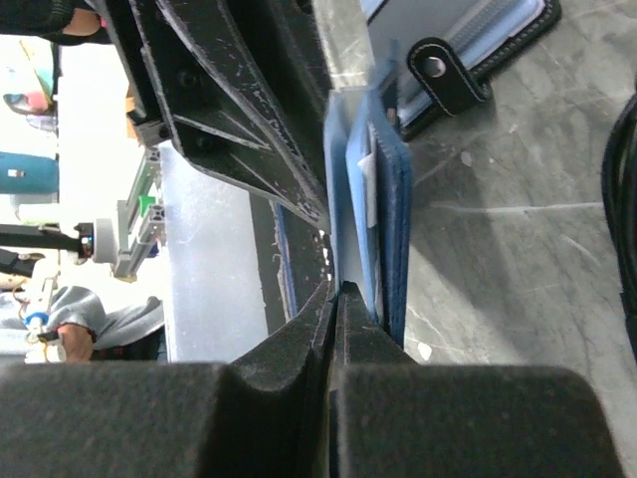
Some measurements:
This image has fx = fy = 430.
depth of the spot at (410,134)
0.244 metres
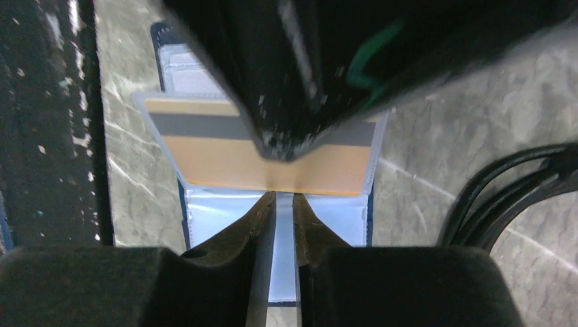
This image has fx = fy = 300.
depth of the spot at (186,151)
0.140 metres
